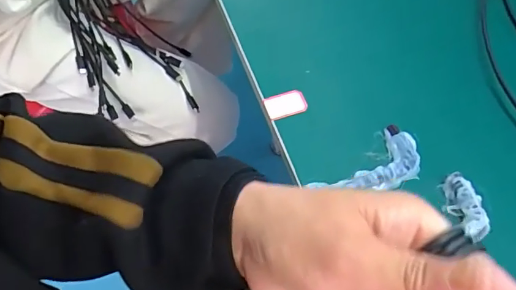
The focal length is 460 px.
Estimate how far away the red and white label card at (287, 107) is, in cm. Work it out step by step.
Edge pixels: (266, 110), (305, 98)
Actual size ≈ 3.6 cm
Size in pixels = sqrt((305 - 266)^2 + (110 - 98)^2) = 41 px
Distance = focal length * actual size / size in pixels = 460 * 3.6 / 41 = 40.4 cm
